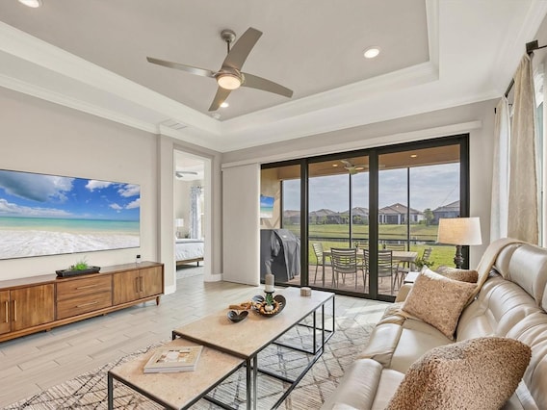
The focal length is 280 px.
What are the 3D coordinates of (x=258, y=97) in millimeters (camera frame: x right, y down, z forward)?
(-207, -1508, 3888)

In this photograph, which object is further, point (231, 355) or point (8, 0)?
point (8, 0)

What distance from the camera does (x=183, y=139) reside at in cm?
492

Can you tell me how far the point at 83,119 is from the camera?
12.2ft

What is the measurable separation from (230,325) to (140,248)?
288 cm

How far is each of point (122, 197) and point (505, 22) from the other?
4656 mm

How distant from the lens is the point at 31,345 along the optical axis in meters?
2.77

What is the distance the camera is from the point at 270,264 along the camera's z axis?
17.4 feet

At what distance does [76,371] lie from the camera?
2293 millimetres

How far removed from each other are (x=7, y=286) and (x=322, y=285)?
3948 mm

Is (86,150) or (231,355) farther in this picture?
(86,150)

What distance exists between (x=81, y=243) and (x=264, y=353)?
2763 mm

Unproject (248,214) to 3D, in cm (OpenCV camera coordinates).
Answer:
(-47, 17, 530)

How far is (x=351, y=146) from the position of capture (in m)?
4.27

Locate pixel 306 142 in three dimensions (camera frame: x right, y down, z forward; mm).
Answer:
(575, -1069, 4750)

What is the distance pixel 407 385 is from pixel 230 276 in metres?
4.96

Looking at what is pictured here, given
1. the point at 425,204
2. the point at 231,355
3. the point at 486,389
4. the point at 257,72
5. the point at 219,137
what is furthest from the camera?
the point at 219,137

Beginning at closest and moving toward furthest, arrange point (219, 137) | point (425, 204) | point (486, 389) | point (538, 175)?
1. point (486, 389)
2. point (538, 175)
3. point (425, 204)
4. point (219, 137)

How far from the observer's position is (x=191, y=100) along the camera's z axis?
3.99 meters

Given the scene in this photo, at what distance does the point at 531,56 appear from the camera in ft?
6.50

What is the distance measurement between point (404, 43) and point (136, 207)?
4.07 metres

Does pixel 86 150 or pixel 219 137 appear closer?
pixel 86 150

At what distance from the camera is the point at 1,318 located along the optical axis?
2.64 meters
